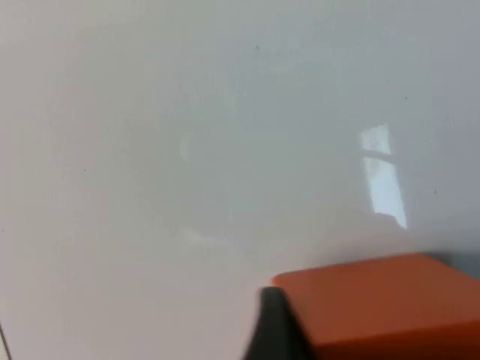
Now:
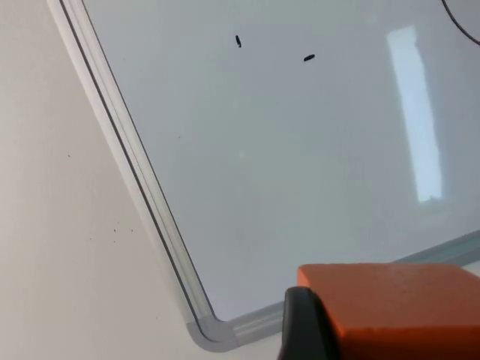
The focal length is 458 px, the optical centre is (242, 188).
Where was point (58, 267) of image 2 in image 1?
out of view
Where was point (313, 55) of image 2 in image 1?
out of view
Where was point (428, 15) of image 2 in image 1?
out of view
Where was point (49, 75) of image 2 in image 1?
out of view
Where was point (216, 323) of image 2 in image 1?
out of view
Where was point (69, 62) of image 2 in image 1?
out of view
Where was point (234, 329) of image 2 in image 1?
out of view
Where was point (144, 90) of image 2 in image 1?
out of view
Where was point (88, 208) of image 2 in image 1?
out of view
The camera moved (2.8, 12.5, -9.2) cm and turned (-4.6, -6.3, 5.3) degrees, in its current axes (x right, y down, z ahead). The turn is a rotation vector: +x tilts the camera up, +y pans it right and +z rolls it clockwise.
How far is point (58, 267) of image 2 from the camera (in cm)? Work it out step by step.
Same point in image 1: out of view, so can't triangulate
Estimated depth ~ 27.2 cm
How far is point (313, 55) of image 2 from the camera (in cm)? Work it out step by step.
Same point in image 1: out of view, so can't triangulate
Estimated depth ~ 24.9 cm
